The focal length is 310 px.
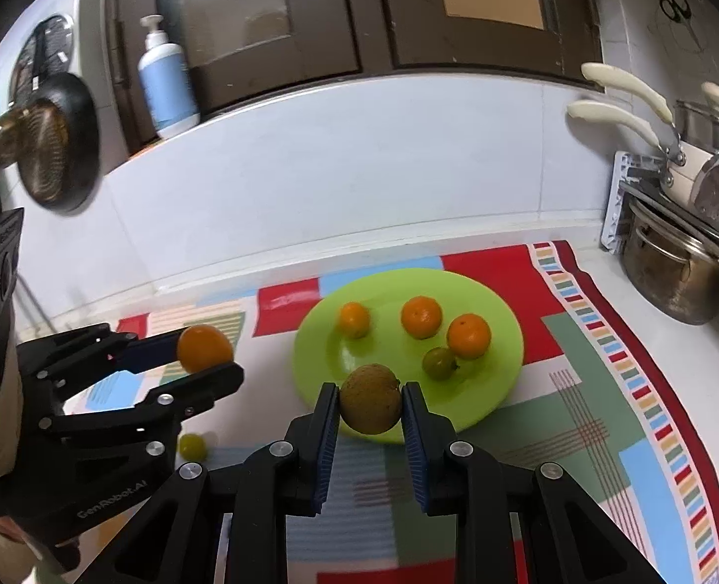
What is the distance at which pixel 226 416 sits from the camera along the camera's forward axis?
250 mm

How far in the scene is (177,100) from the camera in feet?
0.856

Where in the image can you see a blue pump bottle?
(165, 82)

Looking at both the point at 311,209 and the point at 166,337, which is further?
the point at 311,209

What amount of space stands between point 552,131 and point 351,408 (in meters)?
0.394

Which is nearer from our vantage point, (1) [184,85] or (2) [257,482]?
(2) [257,482]

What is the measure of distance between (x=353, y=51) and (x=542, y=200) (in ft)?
1.024

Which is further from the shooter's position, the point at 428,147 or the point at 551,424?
the point at 428,147

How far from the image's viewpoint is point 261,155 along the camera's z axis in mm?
305

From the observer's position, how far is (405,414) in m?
0.102

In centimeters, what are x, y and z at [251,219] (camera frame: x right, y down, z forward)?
(-13.2, -8.9, 35.0)

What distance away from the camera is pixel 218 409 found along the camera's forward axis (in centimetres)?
25.9

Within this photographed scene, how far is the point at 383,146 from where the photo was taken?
0.309m

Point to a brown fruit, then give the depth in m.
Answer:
[369,398], 0.102 m

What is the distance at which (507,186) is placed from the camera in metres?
0.337

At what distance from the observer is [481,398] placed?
0.208 meters

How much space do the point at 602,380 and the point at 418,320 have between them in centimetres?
18.7

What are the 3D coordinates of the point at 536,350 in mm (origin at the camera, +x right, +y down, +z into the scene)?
(167, 53, 250)

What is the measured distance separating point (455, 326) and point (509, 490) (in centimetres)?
19.9
